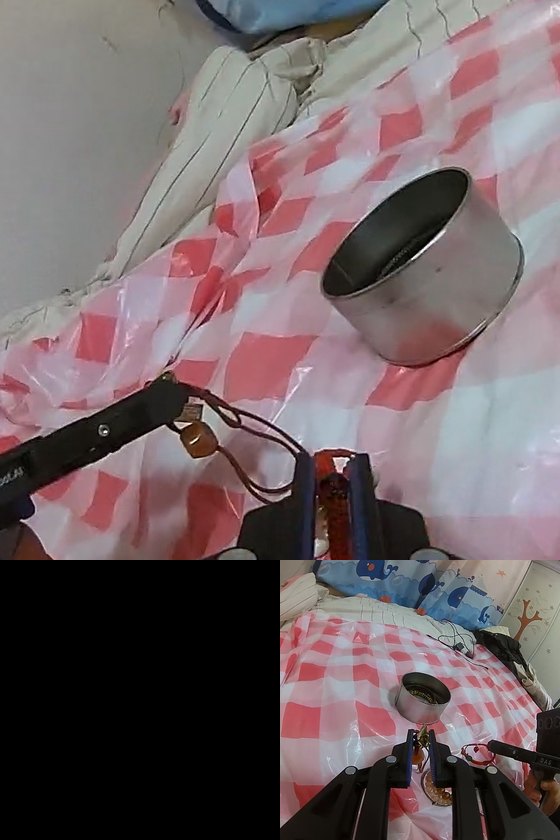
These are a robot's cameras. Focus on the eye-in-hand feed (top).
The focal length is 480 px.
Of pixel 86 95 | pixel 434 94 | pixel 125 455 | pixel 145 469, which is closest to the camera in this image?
pixel 145 469

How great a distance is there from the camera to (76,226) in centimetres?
105.8

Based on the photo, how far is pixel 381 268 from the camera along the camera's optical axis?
28.4 centimetres

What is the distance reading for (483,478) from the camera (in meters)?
0.142

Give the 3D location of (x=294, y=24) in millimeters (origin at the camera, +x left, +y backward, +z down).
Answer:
(-16, -936, -558)

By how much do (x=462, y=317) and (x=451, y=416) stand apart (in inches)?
1.94

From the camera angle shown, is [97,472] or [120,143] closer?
[97,472]

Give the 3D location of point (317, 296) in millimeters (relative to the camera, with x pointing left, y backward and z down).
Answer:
(-25, -323, 11)

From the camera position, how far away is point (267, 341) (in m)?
0.312

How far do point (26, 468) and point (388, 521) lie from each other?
148 millimetres

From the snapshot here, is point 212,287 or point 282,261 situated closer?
point 282,261

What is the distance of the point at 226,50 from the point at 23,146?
0.544 m

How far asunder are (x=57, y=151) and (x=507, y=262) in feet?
3.698

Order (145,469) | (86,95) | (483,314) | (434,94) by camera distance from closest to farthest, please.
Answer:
(483,314) < (145,469) < (434,94) < (86,95)

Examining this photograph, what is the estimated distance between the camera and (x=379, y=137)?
0.506m

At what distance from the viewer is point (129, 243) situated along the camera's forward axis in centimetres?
74.8

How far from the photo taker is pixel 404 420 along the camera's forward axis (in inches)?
7.85

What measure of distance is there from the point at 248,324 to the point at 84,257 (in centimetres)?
83.8

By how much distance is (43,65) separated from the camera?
1075 millimetres

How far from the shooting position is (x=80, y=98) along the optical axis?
1115 mm

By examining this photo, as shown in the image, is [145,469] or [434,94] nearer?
[145,469]

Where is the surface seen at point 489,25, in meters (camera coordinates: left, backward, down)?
(-0.210, -0.425, -0.281)

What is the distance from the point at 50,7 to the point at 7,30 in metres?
0.142
